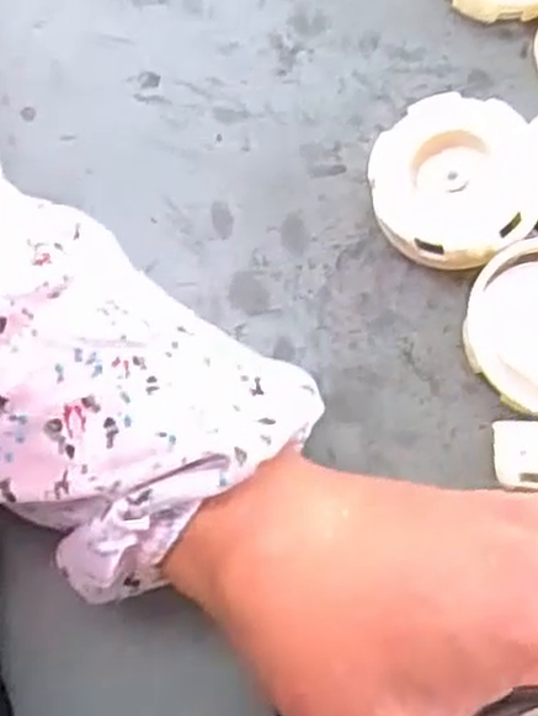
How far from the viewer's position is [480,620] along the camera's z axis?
0.749 ft

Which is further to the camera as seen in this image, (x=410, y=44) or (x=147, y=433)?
(x=410, y=44)

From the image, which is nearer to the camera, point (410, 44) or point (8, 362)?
point (8, 362)

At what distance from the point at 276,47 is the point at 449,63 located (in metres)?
0.07

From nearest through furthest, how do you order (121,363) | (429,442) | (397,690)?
(397,690) → (121,363) → (429,442)

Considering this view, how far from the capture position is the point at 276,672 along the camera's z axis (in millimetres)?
238

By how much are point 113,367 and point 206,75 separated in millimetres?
156

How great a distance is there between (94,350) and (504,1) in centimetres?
22.8

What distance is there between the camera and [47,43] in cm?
35.8

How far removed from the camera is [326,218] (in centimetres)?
34.3

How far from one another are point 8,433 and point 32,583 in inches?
3.05

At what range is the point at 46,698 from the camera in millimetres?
312

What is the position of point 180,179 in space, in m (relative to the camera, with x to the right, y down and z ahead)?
(-0.034, -0.069, 0.342)

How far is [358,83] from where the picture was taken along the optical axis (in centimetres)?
35.9

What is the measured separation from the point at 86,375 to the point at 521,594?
5.01 inches

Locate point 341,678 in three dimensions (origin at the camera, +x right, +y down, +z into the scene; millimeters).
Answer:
(18, 79, 232)

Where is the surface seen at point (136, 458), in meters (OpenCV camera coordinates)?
(-0.036, 0.027, 0.246)

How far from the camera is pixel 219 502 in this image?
245mm

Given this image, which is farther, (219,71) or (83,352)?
(219,71)

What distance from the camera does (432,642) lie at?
8.98 inches

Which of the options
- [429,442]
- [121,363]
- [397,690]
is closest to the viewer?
[397,690]

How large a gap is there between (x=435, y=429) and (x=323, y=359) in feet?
0.15

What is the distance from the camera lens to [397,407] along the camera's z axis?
329mm
